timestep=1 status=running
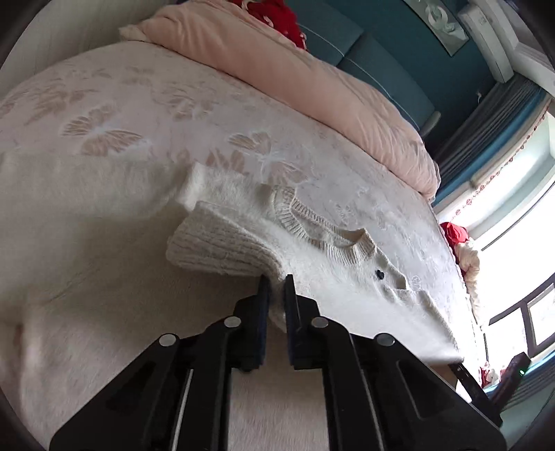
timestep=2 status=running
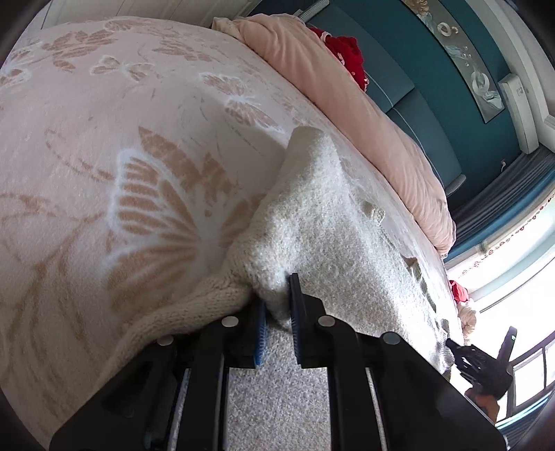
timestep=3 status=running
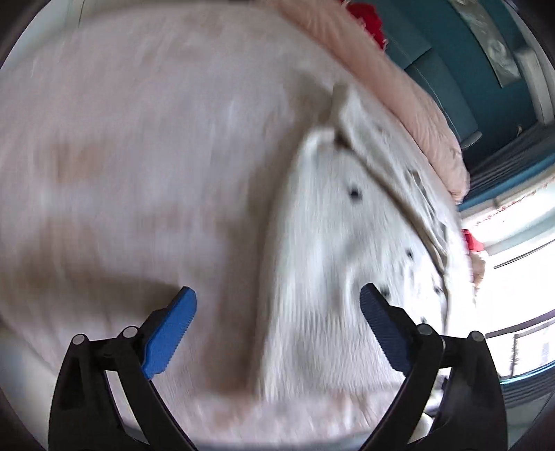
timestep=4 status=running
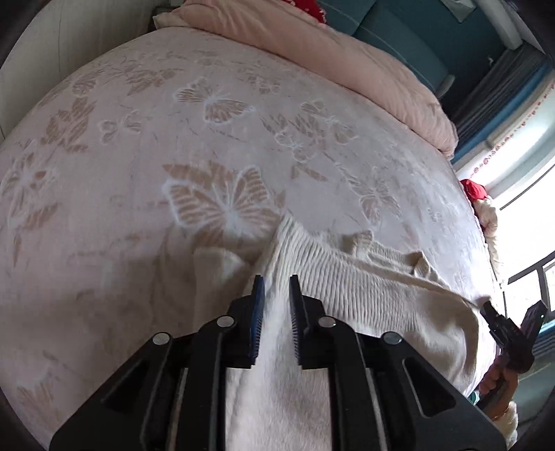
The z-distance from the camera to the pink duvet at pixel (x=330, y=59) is 565 mm.
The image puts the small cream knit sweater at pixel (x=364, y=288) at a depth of 211 mm.
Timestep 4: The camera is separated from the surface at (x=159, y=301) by 136 mm.
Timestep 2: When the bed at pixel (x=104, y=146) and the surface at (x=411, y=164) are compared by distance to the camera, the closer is the bed at pixel (x=104, y=146).
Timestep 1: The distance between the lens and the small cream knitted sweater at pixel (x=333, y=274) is 248 mm.
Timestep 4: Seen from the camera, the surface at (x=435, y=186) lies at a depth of 593 mm.
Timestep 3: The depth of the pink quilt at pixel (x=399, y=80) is 674 mm.
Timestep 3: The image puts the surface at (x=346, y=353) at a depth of 167 mm.
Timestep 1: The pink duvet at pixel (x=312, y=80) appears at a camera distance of 540 mm.
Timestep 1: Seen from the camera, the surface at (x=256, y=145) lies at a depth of 319 mm.
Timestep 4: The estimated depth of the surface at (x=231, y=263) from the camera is 161 mm.
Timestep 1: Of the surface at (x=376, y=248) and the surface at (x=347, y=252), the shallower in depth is the surface at (x=347, y=252).
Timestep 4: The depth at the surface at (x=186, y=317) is 141 mm.
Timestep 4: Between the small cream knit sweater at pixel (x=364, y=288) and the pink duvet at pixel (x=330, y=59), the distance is 752 mm.
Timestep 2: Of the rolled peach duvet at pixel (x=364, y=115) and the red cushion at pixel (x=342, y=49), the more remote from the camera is the red cushion.
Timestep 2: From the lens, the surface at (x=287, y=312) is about 106 mm away.
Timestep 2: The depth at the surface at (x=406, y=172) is 773 mm.
